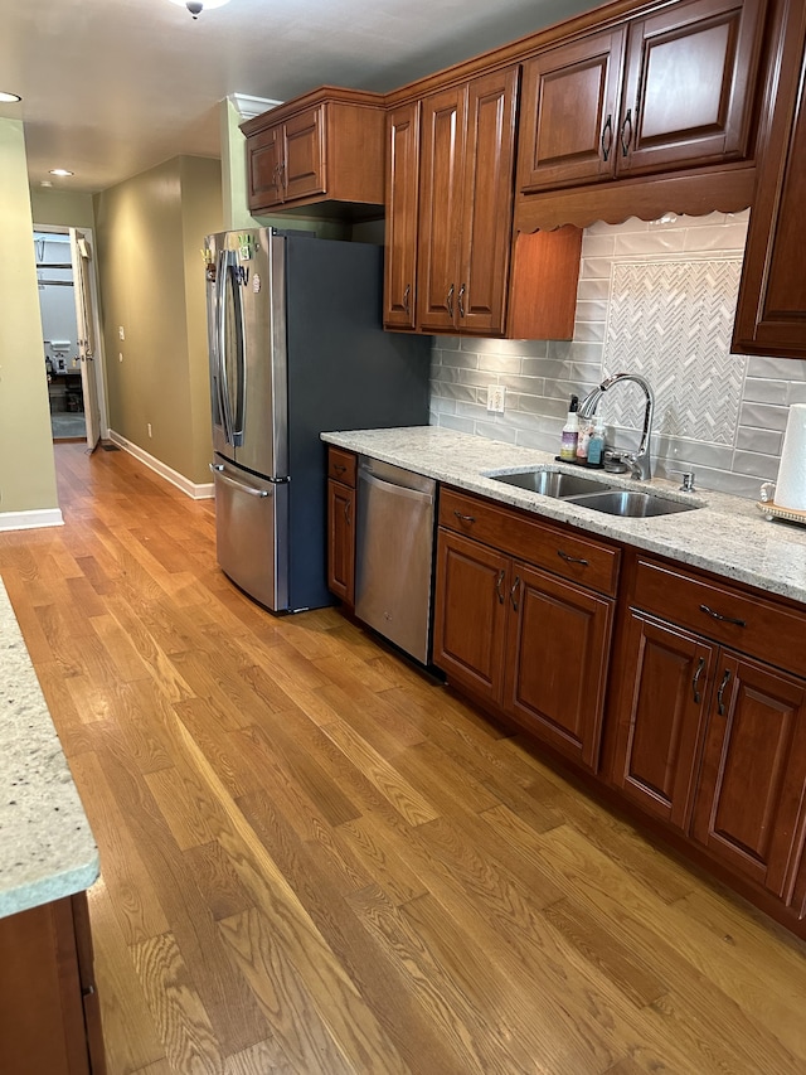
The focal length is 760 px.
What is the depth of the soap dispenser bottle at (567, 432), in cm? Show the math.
Endpoints: (573, 395), (567, 462)
True size ≈ 25.6 cm
Size in pixels = √((573 − 567)² + (462 − 395)²) = 67 px
Depth = focal length × true size ÷ size in pixels = 760 × 25.6 ÷ 67 = 290.4 cm
